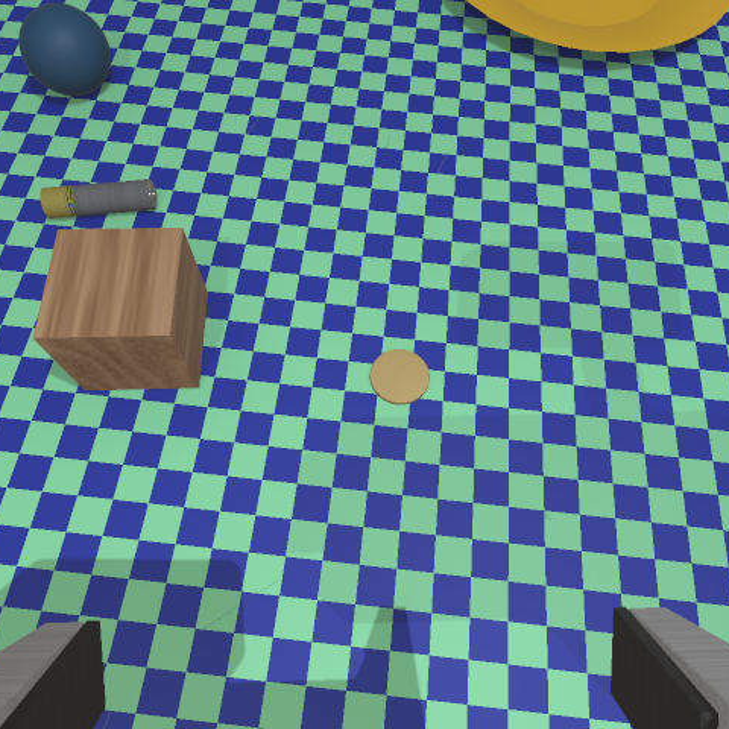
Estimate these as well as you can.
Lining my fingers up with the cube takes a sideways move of 0.084m left.
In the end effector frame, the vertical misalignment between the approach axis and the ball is 0.175m up.
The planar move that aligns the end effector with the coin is 0.019m right and 0.021m up.
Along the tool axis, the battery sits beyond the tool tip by 0.206m.
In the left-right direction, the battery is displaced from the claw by 0.121m left.
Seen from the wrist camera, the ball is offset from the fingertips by 0.142m left.
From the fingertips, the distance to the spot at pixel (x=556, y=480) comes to 0.169m.
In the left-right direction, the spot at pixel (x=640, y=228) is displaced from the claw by 0.141m right.
